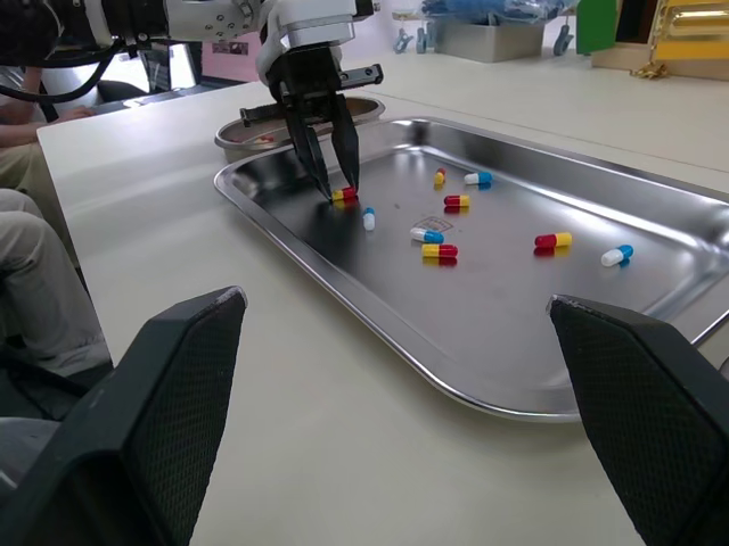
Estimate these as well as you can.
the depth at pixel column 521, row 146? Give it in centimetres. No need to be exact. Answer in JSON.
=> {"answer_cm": 33}
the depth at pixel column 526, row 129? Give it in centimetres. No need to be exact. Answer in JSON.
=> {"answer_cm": 42}
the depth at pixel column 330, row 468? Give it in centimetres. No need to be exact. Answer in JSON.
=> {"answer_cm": 15}
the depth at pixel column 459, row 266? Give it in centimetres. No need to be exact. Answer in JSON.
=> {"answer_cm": 24}
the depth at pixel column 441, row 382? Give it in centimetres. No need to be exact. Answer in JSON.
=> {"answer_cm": 15}
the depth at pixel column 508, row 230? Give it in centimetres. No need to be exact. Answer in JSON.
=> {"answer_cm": 27}
